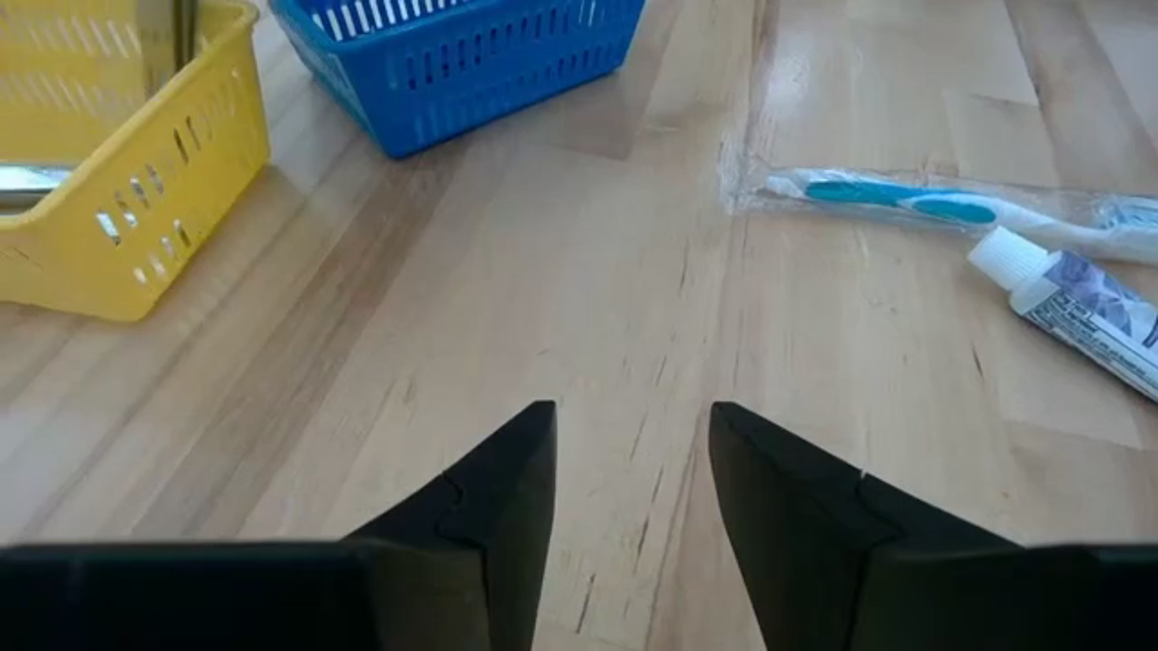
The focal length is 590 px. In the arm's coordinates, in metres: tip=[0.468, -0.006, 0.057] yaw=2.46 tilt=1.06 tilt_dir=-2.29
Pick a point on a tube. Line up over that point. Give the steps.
Tube: pixel (1063, 290)
Where the gripper would land: (610, 548)
Error right in the image: about 0.149 m
Error up in the image: about 0.076 m
Image right, in the arm's axes = (cos(yaw), sin(yaw)) = (cos(2.46), sin(2.46)) = (-0.777, 0.630)
Image up, in the arm's axes = (-sin(yaw), cos(yaw)) = (-0.630, -0.777)
Move = error right * image right + error up * image up = 0.149 * (-0.777, 0.630) + 0.076 * (-0.630, -0.777) = (-0.164, 0.035) m
Target = tip + move = (0.468, -0.006) + (-0.164, 0.035) = (0.304, 0.029) m
Length of the move = sqrt((-0.164)^2 + 0.035^2) = 0.168 m
Lined up before moving (within 0.02 m)? 0.168 >= 0.02, so no
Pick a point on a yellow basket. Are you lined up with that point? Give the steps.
Yellow basket: pixel (98, 250)
Where the gripper would land: (610, 548)
Error right in the image: about -0.146 m
Error up in the image: about 0.068 m
Image right, in the arm's axes = (cos(yaw), sin(yaw)) = (cos(2.46), sin(2.46)) = (-0.777, 0.630)
Image up, in the arm's axes = (-sin(yaw), cos(yaw)) = (-0.630, -0.777)
Move = error right * image right + error up * image up = -0.146 * (-0.777, 0.630) + 0.068 * (-0.630, -0.777) = (0.071, -0.145) m
Target = tip + move = (0.468, -0.006) + (0.071, -0.145) = (0.539, -0.151) m
Length of the move = sqrt(0.071^2 + (-0.145)^2) = 0.161 m
Lined up (within 0.02 m)? 0.161 >= 0.02, so no
